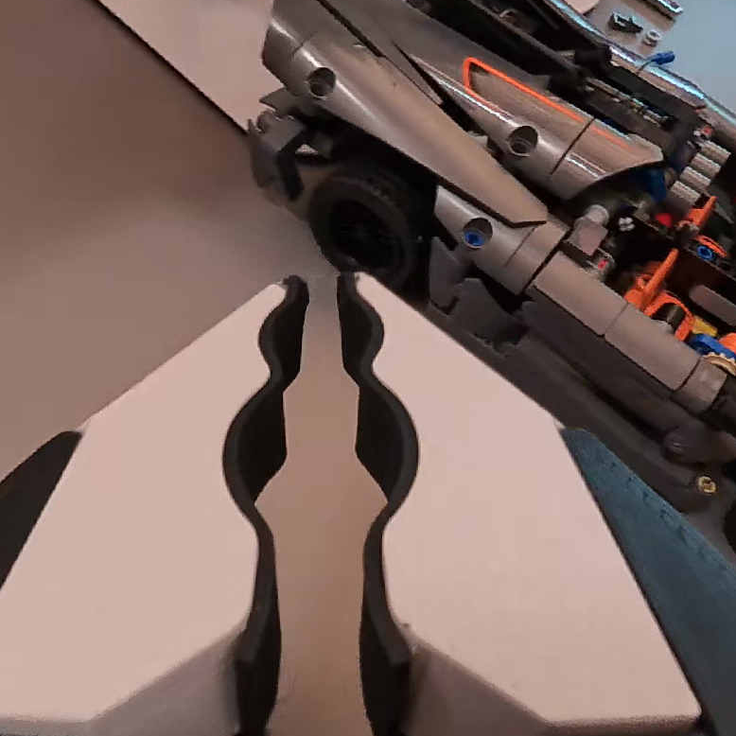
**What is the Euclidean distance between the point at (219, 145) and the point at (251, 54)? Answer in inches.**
2.0

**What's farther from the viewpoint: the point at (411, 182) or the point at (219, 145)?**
point at (219, 145)

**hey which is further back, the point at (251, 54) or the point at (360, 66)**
point at (251, 54)

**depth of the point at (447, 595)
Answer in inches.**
2.9

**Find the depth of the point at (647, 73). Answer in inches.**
9.4

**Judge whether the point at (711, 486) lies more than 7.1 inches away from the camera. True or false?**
true

